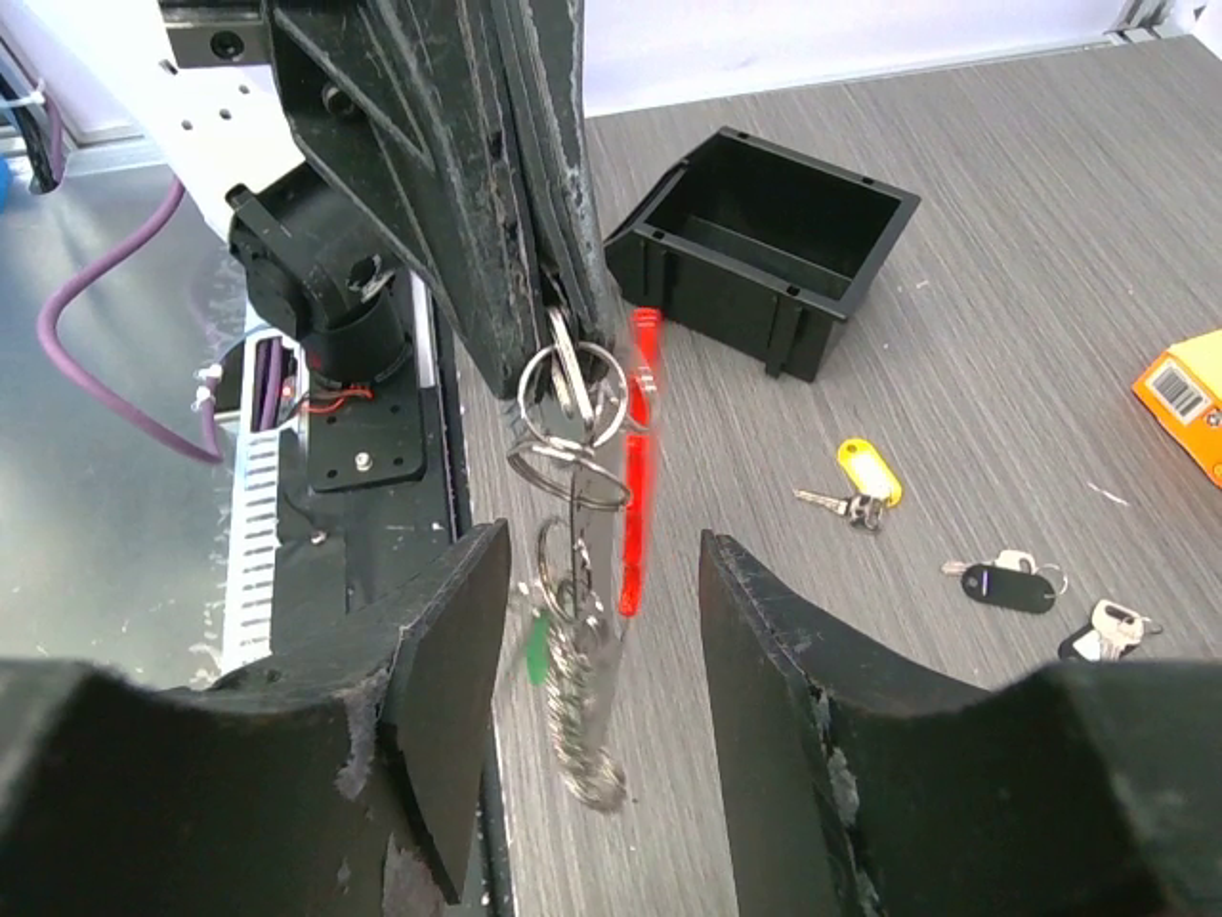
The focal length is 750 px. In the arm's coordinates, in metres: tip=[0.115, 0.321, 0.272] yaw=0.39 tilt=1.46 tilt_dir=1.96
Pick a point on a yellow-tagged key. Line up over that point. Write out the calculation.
Yellow-tagged key: pixel (860, 457)
Where the gripper would land: (599, 547)
Error right in the image ≈ 0.145 m
Error up in the image ≈ 0.184 m
Image right, in the arm's axes = (cos(yaw), sin(yaw)) = (cos(0.39), sin(0.39)) = (0.925, 0.380)
Image up, in the arm's axes = (-sin(yaw), cos(yaw)) = (-0.380, 0.925)
Move = error right × image right + error up × image up = 0.145 × (0.925, 0.380) + 0.184 × (-0.380, 0.925) = (0.064, 0.225) m
Target = tip + move = (0.115, 0.321) + (0.064, 0.225) = (0.179, 0.546) m
Distance to move = √(0.064² + 0.225²) = 0.234 m
Already lined up (within 0.02 m)? 0.234 ≥ 0.02, so no
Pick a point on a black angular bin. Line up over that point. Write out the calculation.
Black angular bin: pixel (757, 243)
Where the gripper would land: (599, 547)
Error right in the image ≈ 0.102 m
Error up in the image ≈ 0.368 m
Image right, in the arm's axes = (cos(yaw), sin(yaw)) = (cos(0.39), sin(0.39)) = (0.925, 0.380)
Image up, in the arm's axes = (-sin(yaw), cos(yaw)) = (-0.380, 0.925)
Move = error right × image right + error up × image up = 0.102 × (0.925, 0.380) + 0.368 × (-0.380, 0.925) = (-0.045, 0.379) m
Target = tip + move = (0.115, 0.321) + (-0.045, 0.379) = (0.070, 0.700) m
Distance to move = √((-0.045)² + 0.379²) = 0.382 m
Already lined up (within 0.02 m)? 0.382 ≥ 0.02, so no
